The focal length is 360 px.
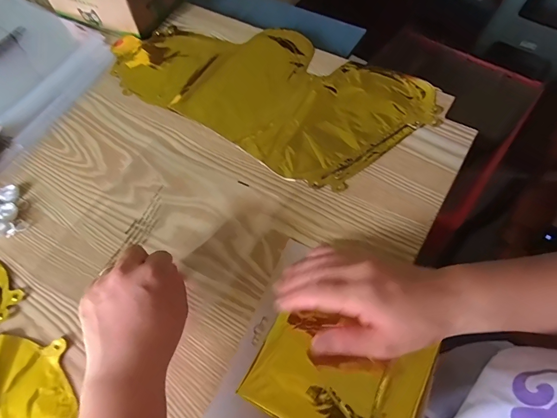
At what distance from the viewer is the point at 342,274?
0.949 ft

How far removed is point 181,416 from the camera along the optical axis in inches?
12.04

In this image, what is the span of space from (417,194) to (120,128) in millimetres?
384

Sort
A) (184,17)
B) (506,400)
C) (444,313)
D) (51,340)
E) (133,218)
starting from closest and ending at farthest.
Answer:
(506,400) → (444,313) → (51,340) → (133,218) → (184,17)

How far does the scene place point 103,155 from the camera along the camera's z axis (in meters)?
0.46

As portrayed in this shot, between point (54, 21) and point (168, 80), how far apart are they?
0.825ft

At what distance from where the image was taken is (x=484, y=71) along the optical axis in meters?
0.88

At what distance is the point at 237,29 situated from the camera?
0.56 m

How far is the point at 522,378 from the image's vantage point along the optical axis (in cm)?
24.2

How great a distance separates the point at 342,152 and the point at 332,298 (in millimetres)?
204

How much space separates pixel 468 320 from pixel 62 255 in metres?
0.40

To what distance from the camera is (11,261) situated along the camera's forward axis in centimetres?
39.0

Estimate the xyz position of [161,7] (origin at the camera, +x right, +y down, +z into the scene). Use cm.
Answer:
(-18.6, -32.2, 57.4)

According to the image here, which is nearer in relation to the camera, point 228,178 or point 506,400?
point 506,400

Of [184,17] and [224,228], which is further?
[184,17]

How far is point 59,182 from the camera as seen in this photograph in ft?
1.44

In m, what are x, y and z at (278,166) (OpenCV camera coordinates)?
(0.000, -0.050, 0.425)

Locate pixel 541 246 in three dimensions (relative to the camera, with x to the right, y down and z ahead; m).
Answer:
(0.522, 0.074, 0.715)

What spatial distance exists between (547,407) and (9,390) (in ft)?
1.37

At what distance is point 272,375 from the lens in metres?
0.30

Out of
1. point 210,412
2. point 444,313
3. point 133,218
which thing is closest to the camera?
point 444,313

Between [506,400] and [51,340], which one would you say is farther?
[51,340]

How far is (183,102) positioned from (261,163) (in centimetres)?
16.4
